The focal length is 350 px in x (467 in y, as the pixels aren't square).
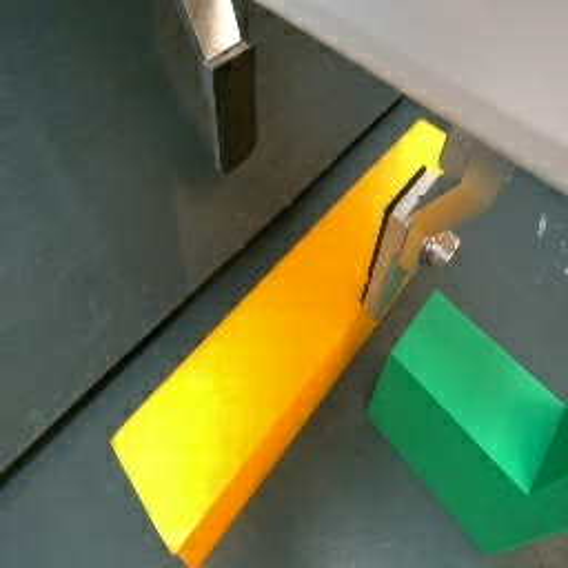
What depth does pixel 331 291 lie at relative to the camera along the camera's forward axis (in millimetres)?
144

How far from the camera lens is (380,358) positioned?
171 millimetres

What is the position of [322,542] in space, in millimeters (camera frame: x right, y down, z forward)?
(18, 75, 135)

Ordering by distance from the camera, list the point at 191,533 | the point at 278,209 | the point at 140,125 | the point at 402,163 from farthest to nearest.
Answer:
the point at 278,209
the point at 402,163
the point at 140,125
the point at 191,533

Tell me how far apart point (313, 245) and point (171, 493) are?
0.304 feet

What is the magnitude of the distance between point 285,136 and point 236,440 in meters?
0.140

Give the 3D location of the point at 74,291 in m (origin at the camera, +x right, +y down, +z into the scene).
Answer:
(-0.088, 0.002, 0.150)

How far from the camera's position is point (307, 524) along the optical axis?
0.452 feet

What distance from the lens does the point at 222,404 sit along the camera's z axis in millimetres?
122

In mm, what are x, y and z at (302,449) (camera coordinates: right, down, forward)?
(11, 53, 151)

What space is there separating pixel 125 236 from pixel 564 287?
23.3cm

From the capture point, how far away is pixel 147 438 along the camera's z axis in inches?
4.58

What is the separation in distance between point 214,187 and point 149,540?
0.408 ft

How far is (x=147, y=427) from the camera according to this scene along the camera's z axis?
0.387 feet

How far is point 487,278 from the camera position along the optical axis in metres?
0.194

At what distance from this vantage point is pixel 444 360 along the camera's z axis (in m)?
0.121

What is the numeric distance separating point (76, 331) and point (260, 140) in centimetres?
11.9

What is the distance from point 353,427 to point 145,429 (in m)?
0.089

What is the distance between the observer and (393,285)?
12.7 centimetres

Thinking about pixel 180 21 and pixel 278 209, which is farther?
pixel 278 209

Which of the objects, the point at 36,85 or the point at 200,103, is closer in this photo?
the point at 36,85

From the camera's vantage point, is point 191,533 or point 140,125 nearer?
point 191,533

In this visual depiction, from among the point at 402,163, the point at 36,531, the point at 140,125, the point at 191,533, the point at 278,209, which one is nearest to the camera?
the point at 191,533
